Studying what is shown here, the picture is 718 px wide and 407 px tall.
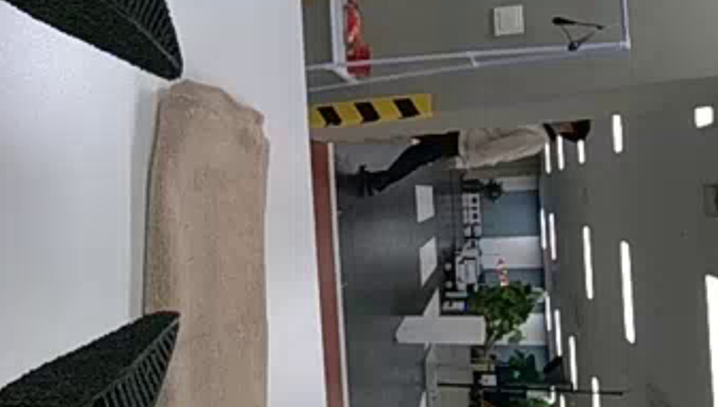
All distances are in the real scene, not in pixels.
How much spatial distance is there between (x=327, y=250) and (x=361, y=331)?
1.02 metres

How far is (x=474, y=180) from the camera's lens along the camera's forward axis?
383.46 inches

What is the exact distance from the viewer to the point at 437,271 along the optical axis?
27.430 ft

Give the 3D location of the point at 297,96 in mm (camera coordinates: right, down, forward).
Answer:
(-79, -136, 588)

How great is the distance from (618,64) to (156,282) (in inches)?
80.56

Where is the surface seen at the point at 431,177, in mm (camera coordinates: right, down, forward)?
(1304, -463, 8305)

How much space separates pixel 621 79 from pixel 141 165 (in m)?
2.01

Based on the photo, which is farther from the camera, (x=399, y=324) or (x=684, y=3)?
(x=399, y=324)

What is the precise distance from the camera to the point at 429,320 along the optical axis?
16.588 ft

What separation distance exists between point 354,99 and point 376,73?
0.516 feet

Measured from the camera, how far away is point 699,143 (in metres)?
3.59

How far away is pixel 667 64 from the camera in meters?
1.80

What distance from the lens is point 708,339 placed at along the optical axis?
3644 mm

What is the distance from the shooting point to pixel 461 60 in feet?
6.61

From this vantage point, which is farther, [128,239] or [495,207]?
[495,207]

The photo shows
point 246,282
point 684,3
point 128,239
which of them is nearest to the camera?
point 128,239

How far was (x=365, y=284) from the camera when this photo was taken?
12.863 ft

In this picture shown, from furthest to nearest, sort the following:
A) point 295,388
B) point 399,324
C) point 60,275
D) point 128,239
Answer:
1. point 399,324
2. point 295,388
3. point 128,239
4. point 60,275

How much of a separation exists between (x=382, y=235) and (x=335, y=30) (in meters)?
2.91

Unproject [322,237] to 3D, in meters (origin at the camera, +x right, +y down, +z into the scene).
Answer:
(-0.230, 0.216, 2.957)

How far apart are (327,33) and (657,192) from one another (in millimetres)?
4032

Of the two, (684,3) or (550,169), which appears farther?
(550,169)

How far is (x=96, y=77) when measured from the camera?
28.9 centimetres
